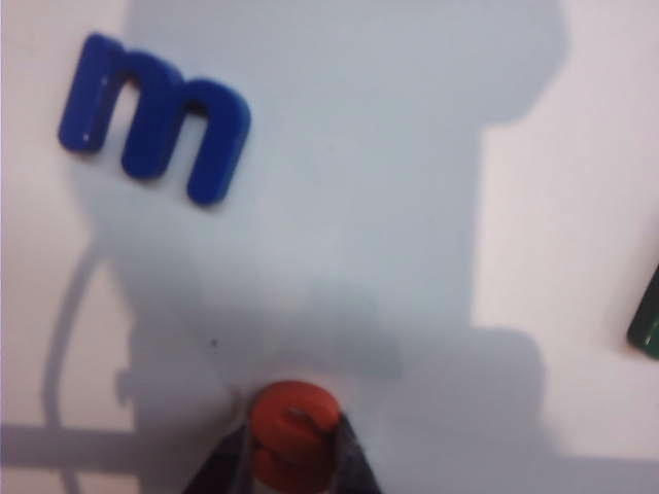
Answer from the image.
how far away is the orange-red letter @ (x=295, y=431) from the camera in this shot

0.090m or so.

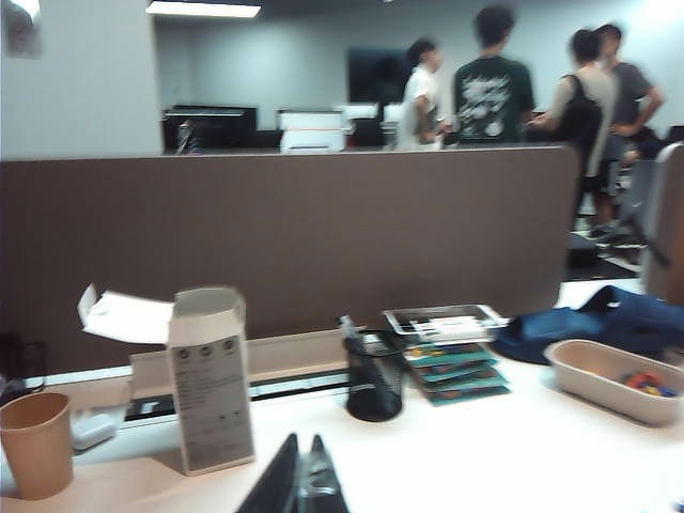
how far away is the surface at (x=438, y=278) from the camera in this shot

0.884m or so.

